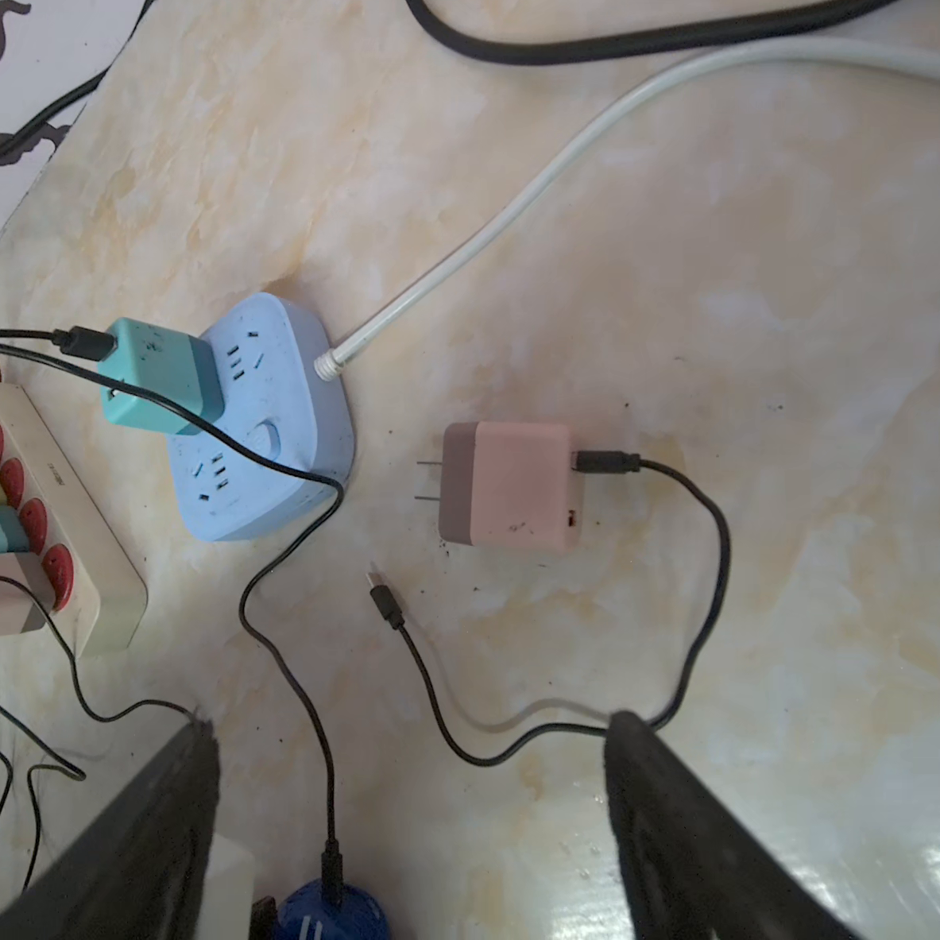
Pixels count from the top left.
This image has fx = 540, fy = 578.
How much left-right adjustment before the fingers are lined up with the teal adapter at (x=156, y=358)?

0.114 m to the left

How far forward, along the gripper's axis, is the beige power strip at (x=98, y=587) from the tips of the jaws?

approximately 0.179 m

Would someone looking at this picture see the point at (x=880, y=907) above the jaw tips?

no

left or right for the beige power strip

left

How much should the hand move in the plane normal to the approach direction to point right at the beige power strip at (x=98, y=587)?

0.182 m to the left; 0.119 m down

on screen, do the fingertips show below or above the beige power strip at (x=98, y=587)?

below

